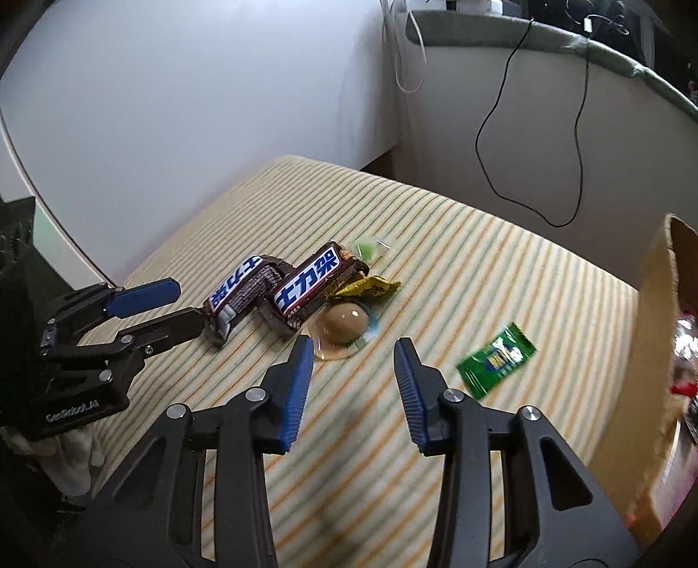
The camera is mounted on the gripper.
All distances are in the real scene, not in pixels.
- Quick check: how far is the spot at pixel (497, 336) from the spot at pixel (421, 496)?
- 10.0 cm
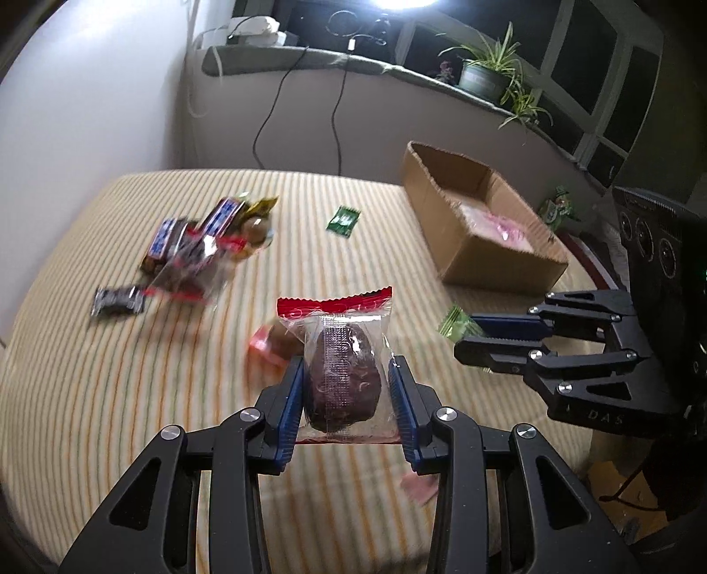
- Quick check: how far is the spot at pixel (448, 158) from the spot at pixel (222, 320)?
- 41.9 cm
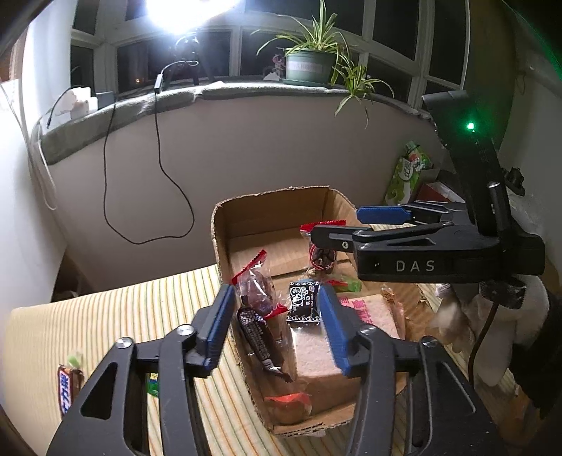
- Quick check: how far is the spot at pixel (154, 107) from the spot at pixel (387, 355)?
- 50.3 cm
